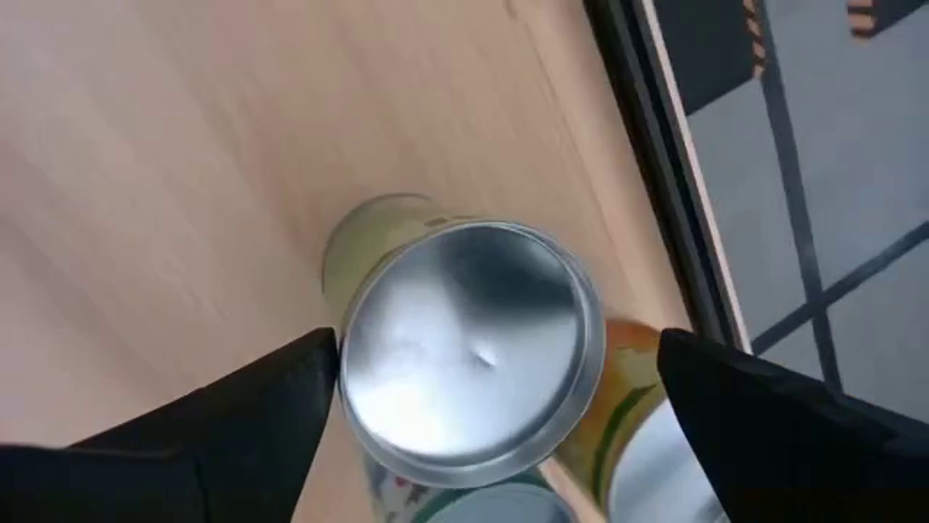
> What translation of the gripper, in its own frame, lands the fingertips on the silver-topped can near (x=472, y=349)? Give it in millimeters. Answer in a sentence.
Head 8 mm to the left, 6 mm down and 8 mm forward.
